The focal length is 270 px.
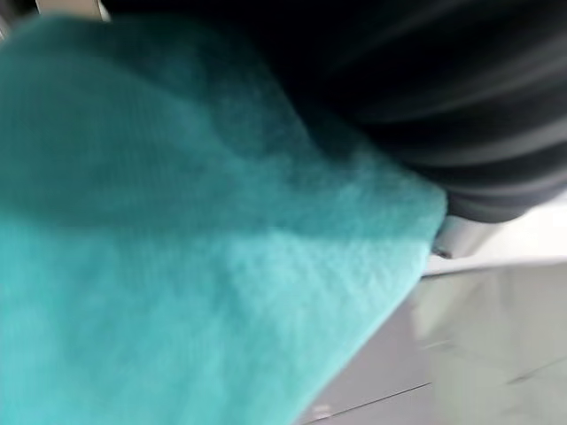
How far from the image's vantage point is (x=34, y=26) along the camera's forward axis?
6.1 cm

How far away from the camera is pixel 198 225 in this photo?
2.61 inches

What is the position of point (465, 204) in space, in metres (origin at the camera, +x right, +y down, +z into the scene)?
(0.059, -0.005, 0.091)

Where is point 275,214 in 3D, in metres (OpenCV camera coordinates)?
(-0.004, -0.002, 0.071)

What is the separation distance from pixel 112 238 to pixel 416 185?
85mm

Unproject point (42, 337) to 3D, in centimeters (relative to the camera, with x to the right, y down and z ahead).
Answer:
(-5.5, 2.6, 5.9)

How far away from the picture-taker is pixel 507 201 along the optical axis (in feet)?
0.272

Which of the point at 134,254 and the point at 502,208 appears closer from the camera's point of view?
the point at 134,254

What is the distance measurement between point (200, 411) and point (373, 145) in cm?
8.4

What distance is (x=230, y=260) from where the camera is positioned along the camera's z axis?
6.8 centimetres

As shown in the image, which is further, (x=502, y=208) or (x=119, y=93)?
(x=502, y=208)

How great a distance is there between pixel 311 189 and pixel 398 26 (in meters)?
0.039

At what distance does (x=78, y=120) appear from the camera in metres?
0.061

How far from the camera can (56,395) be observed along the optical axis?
58 millimetres

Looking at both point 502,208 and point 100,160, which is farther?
point 502,208

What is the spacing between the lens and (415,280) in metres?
0.092

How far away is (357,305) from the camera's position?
8.3 cm

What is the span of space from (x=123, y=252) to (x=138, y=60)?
0.147 ft

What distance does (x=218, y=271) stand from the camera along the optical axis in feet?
0.222

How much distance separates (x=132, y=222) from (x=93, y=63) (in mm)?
37

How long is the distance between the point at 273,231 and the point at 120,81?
5.0 cm
